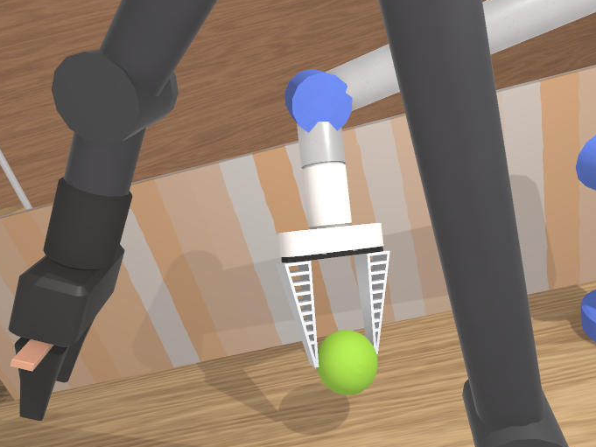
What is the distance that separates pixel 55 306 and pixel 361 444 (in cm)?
32.6

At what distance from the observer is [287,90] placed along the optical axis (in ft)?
1.543

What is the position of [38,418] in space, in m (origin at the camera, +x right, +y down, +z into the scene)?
(-0.203, 0.153, 0.346)

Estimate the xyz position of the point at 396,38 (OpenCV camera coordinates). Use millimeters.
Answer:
(46, -86, 199)

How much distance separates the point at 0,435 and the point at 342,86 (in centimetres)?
65.3

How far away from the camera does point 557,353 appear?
1.597 ft

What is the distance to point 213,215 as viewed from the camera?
0.911 meters

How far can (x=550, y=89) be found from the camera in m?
0.794

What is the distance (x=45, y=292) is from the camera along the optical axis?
0.292 metres

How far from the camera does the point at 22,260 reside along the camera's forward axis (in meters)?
0.962

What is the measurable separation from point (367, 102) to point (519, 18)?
15.1 centimetres

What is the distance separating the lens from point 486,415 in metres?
0.292

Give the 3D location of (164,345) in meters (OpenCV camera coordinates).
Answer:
(-0.323, 0.296, 1.059)

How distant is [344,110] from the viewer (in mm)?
434

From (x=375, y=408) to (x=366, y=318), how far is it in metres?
0.107

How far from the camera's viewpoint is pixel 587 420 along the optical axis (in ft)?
1.350
